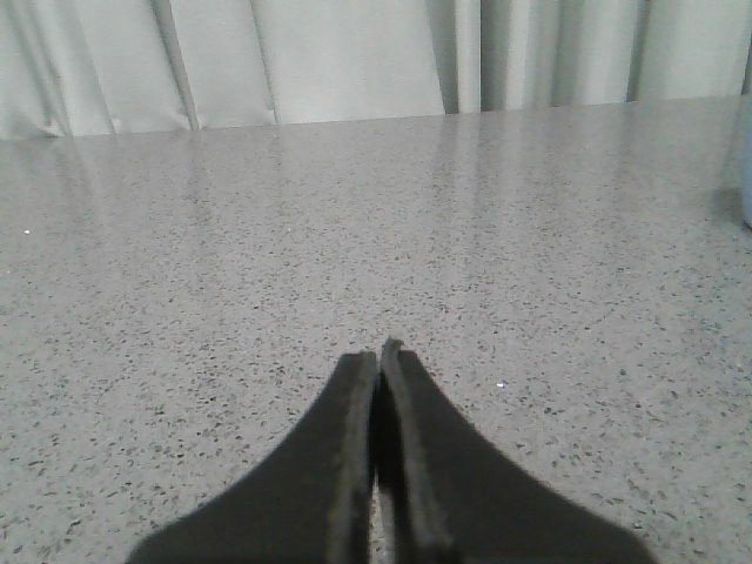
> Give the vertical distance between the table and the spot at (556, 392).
Approx. 0.000 m
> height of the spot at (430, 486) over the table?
Approx. 0.095 m
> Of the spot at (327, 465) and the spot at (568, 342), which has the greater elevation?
The spot at (327, 465)
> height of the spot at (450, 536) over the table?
Approx. 0.098 m
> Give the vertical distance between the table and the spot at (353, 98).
Approx. 0.024 m
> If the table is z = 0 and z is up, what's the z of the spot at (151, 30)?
Approx. 0.108 m
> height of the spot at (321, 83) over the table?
Approx. 0.042 m
